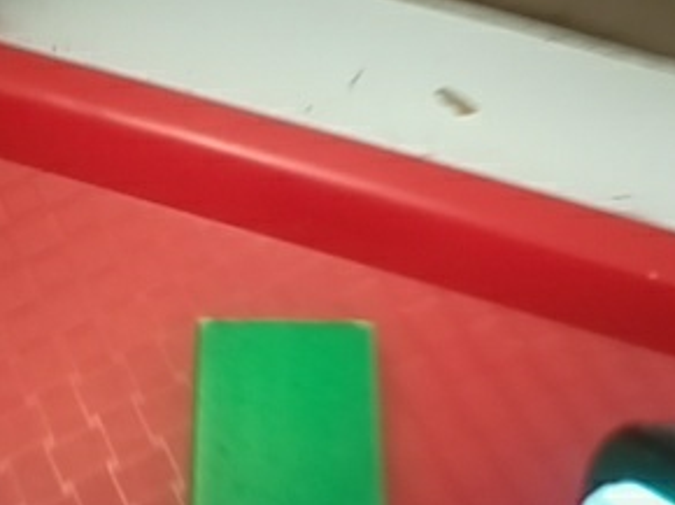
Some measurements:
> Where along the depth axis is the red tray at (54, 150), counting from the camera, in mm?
It's 155 mm away.
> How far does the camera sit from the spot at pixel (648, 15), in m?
The spot at pixel (648, 15) sits about 0.17 m away.
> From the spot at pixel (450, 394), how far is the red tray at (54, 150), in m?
Around 0.09 m.
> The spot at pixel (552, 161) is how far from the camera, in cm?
Maybe 17 cm.
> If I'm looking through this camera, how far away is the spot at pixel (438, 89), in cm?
18 cm or so.
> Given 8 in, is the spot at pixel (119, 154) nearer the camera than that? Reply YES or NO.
YES
